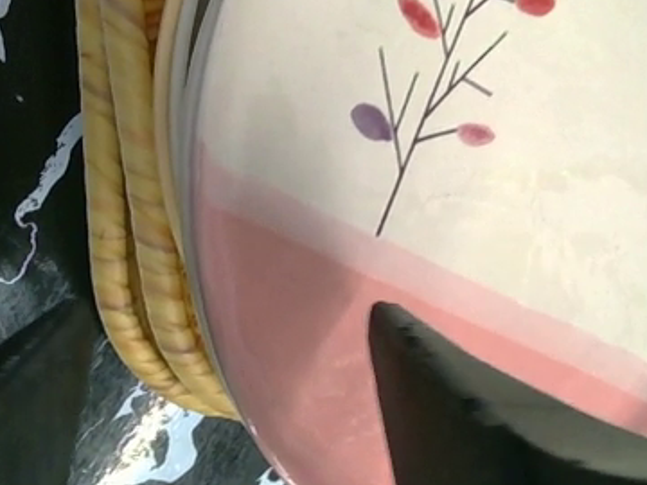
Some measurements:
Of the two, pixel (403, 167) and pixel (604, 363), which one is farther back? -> pixel (604, 363)
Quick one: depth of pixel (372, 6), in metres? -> around 0.152 m
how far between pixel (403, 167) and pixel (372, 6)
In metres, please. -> around 0.037 m
